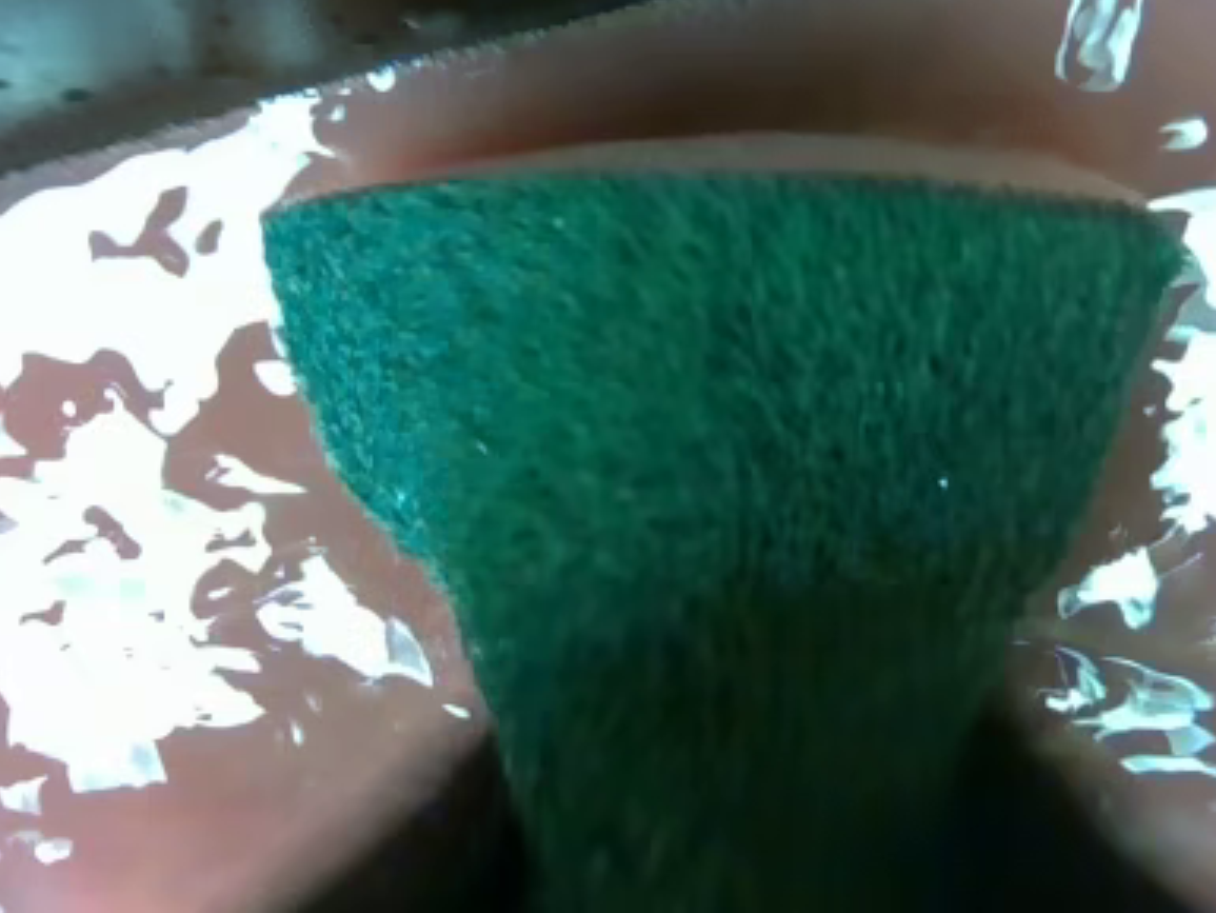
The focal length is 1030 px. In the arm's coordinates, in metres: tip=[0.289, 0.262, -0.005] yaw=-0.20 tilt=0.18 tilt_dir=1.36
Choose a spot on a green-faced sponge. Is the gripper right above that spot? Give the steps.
Green-faced sponge: at (721, 402)
Where the gripper would land: (746, 711)
Gap right in the image ~ -0.002 m
Gap up in the image ~ 0.038 m
Image right, in the arm's axes = (cos(yaw), sin(yaw)) = (cos(-0.20), sin(-0.20)) = (0.980, -0.199)
Image up, in the arm's axes = (-sin(yaw), cos(yaw)) = (0.199, 0.980)
Move = gap right * image right + gap up * image up = -0.002 * (0.980, -0.199) + 0.038 * (0.199, 0.980) = (0.006, 0.038) m
Target = tip + move = (0.289, 0.262) + (0.006, 0.038) = (0.295, 0.300) m
Length of the move = sqrt(0.006**2 + 0.038**2) = 0.038 m
Lined up (within 0.02 m)? 0.038 >= 0.02, so no
